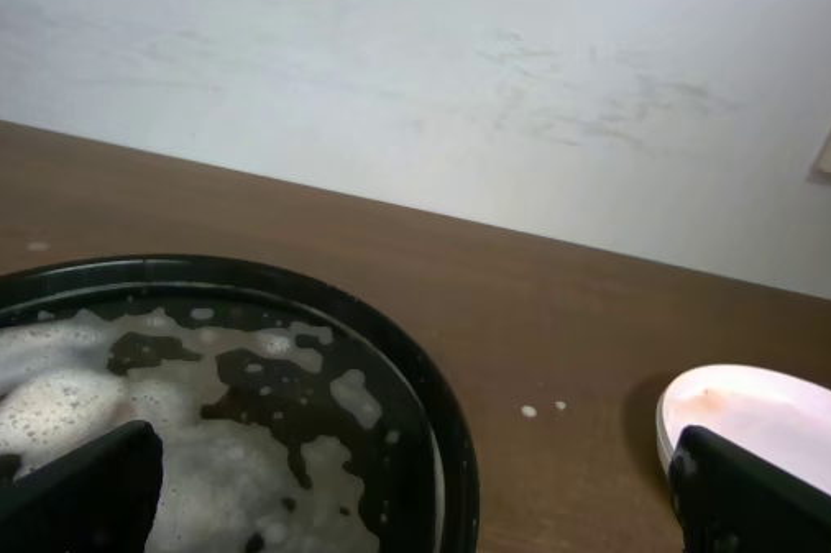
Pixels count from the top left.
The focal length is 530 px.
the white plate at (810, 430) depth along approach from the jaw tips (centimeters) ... 22.4
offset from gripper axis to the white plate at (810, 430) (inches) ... 11.2 to the right, 7.9 down
